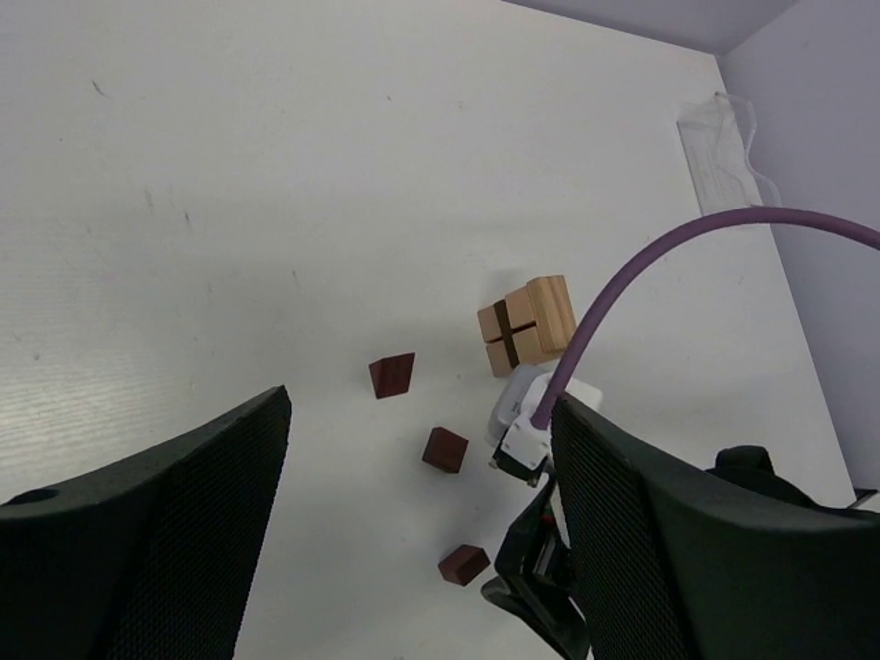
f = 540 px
Input: Suppose the dark block @ (392, 371) and the brown cube @ (527, 329) swapped positions. From the camera's view, which side of the brown cube @ (527, 329) would the dark block @ (392, 371) sit on, right or left?
Output: right
Input: In pixel coordinates with the origin at the top-left and y increasing downward, which has the larger y value: the brown cube @ (527, 329) or the dark reddish-brown cube @ (444, 453)?
Output: the dark reddish-brown cube
Input: Which way would a fan aimed from the brown cube @ (527, 329) at the dark block @ (392, 371) push the air, right or left as seen by the camera?
Output: left
